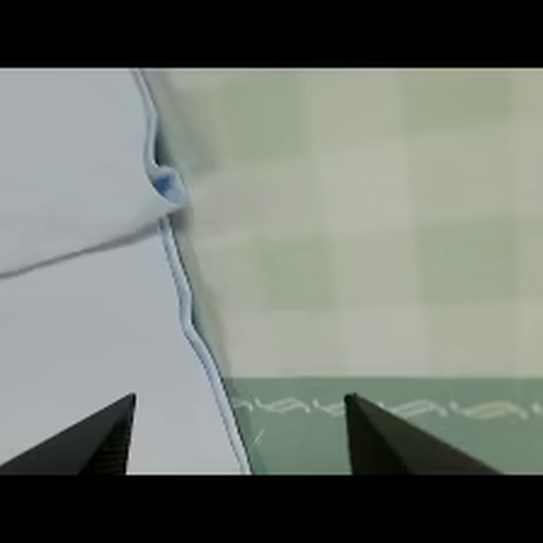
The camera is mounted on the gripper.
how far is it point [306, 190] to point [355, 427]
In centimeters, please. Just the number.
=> 12.7
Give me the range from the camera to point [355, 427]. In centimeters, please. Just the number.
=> 18.4
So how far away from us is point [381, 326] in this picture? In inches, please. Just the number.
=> 11.1
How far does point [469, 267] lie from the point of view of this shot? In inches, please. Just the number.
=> 9.9
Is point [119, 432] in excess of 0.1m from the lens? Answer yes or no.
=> yes
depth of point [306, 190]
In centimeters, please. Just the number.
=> 26.7
